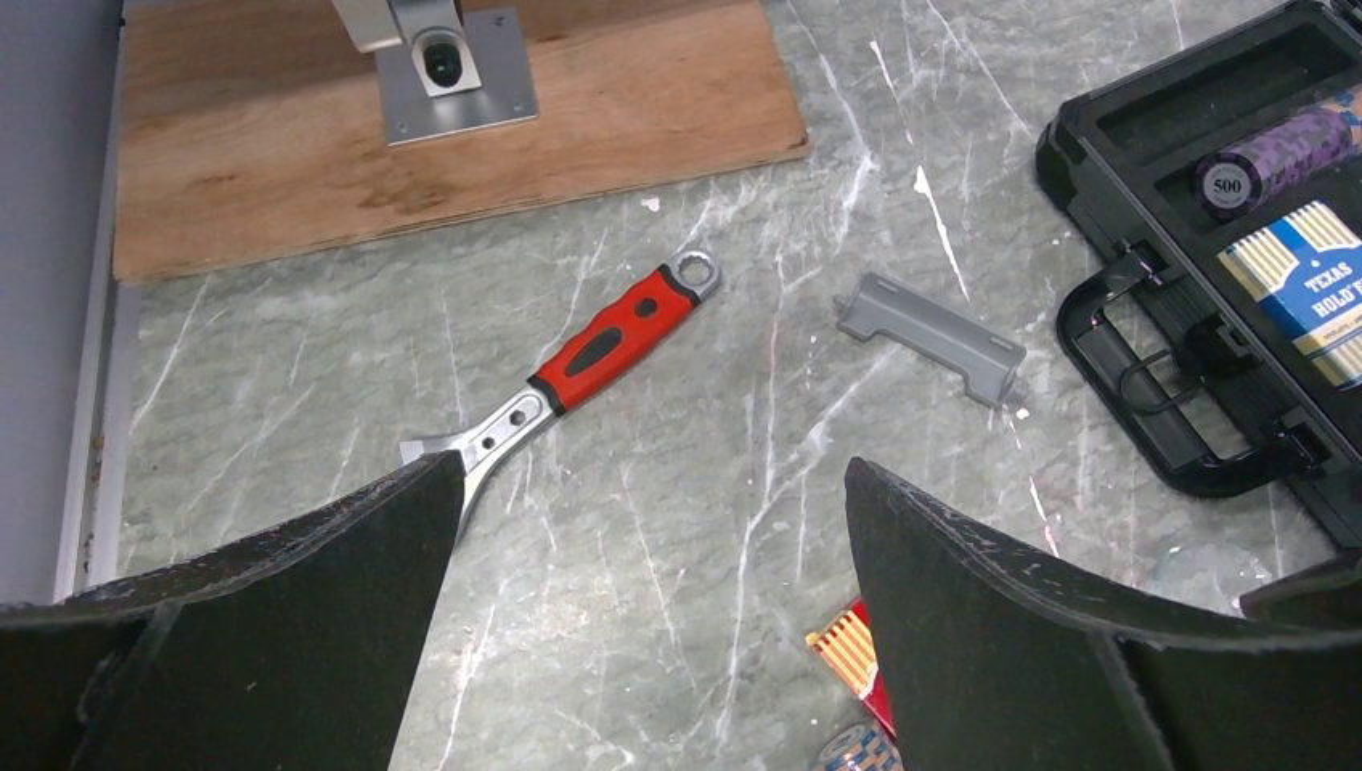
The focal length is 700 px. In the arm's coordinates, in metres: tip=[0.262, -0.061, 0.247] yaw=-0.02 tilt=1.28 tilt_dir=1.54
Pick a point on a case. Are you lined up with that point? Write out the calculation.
Case: pixel (1110, 153)
Where the gripper would land if lowered vertically: (660, 591)
Gap right in the picture ≈ 0.258 m
Gap up in the picture ≈ 0.240 m
Picture right, in the arm's axes = (cos(yaw), sin(yaw)) = (cos(-0.02), sin(-0.02)) = (1.000, -0.020)
Picture up, in the arm's axes = (-sin(yaw), cos(yaw)) = (0.020, 1.000)
Move = gap right * picture right + gap up * picture up = 0.258 * (1.000, -0.020) + 0.240 * (0.020, 1.000) = (0.263, 0.235) m
Target = tip + move = (0.262, -0.061) + (0.263, 0.235) = (0.525, 0.174) m
Distance to move = sqrt(0.263^2 + 0.235^2) = 0.353 m
Lined up (within 0.02 m)? 0.353 >= 0.02, so no
